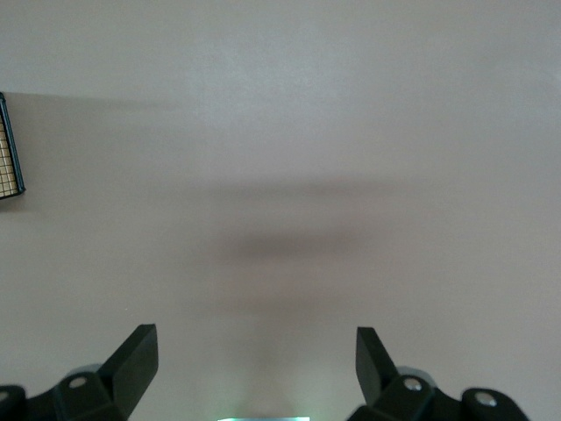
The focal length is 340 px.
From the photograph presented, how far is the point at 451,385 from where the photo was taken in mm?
650

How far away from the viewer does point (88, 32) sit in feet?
1.61

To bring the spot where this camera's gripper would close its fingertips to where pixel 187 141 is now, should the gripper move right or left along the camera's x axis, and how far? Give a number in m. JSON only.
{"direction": "left", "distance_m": 0.139}

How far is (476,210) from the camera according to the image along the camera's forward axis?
56.8 centimetres

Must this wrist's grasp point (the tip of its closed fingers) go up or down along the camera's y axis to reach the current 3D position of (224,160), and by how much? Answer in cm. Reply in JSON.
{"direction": "up", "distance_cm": 14.1}

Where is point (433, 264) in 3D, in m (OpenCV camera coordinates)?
(0.263, 0.092, 0.589)

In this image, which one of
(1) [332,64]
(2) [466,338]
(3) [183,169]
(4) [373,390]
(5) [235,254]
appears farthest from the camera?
(2) [466,338]

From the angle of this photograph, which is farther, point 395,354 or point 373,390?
point 395,354

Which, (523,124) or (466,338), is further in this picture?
(466,338)

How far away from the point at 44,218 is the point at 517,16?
0.80 m

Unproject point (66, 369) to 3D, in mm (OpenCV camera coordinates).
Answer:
(-402, 293, 624)

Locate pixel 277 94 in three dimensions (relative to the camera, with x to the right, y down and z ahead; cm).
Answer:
(-0.8, -18.0, 51.7)

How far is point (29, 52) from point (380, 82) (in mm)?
526

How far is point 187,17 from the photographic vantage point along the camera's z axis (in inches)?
19.27

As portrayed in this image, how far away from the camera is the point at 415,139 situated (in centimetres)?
53.8

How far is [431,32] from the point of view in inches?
19.71

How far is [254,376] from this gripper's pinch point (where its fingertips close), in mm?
536

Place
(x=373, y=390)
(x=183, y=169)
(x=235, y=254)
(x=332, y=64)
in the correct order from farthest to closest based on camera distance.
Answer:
(x=235, y=254) → (x=183, y=169) → (x=332, y=64) → (x=373, y=390)

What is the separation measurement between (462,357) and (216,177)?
0.56 metres

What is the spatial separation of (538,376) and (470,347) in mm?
156

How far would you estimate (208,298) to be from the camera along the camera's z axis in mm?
596

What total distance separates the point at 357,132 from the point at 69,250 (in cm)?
51.6

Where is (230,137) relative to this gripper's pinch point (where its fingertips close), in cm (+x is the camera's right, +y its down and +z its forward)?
(-7.2, -17.6, 36.7)

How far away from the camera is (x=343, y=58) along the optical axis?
507 mm

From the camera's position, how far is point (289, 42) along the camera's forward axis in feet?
1.64

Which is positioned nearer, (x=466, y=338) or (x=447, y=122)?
(x=447, y=122)

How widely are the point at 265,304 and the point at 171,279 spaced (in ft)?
0.56
